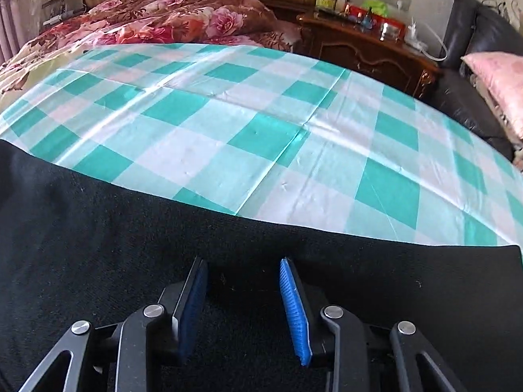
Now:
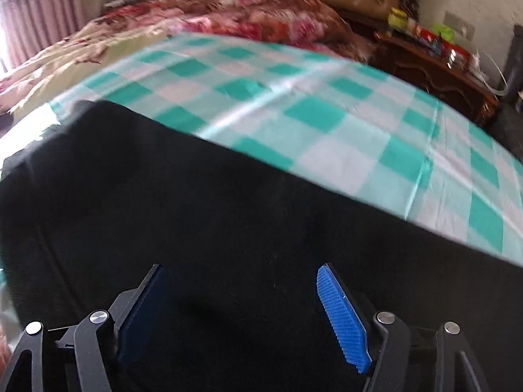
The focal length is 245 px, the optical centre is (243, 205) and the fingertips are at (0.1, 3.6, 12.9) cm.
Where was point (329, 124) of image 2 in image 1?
[185, 115]
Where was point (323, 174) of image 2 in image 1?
[158, 169]
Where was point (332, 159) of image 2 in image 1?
[173, 152]
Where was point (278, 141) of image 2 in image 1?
[126, 144]
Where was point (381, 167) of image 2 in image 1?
[228, 149]
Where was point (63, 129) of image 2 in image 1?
out of view
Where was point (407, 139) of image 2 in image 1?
[281, 112]
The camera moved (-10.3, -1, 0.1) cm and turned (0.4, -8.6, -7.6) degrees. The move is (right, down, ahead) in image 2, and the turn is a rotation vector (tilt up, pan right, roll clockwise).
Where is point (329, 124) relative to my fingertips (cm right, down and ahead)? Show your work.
In image 1: (185, 115)
Lens distortion: too large to triangulate
Depth ≈ 24.0 cm
Right of the camera ≈ 9.3 cm
Down from the camera ≈ -8.7 cm
Offset = (right, down, depth) - fingertips = (9.3, -8.7, 24.0) - (0.1, 3.6, 12.9) = (9.2, -12.3, 11.1) cm
If I closed now, would that point be between the fingertips? no
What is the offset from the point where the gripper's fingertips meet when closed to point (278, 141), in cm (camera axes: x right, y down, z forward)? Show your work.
In image 1: (126, 144)
Lens distortion: too large to triangulate
Depth ≈ 22.2 cm
Right of the camera ≈ 3.3 cm
Down from the camera ≈ -6.0 cm
Offset = (right, down, depth) - fingertips = (3.3, -6.0, 22.2) - (0.1, 3.6, 12.9) = (3.2, -9.6, 9.3) cm
If I closed now, would that point be between the fingertips? no
